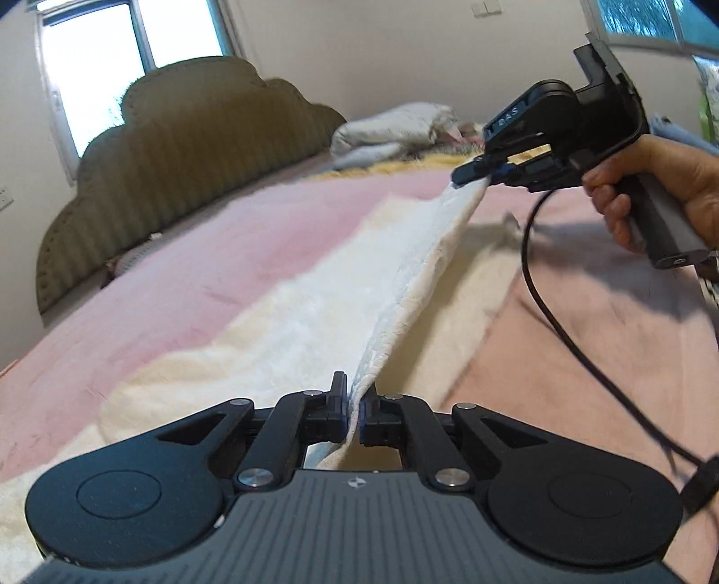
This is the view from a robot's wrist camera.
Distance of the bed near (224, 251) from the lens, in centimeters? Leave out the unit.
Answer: 49.0
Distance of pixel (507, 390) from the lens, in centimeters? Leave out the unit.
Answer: 16.1
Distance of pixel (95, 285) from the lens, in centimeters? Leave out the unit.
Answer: 114.9
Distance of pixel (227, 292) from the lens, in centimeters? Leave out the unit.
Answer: 34.7
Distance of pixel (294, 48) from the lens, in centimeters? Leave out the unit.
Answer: 171.5
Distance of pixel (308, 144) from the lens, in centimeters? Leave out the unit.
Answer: 192.9
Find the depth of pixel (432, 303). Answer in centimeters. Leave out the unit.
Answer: 22.8
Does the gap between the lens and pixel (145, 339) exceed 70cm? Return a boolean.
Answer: false
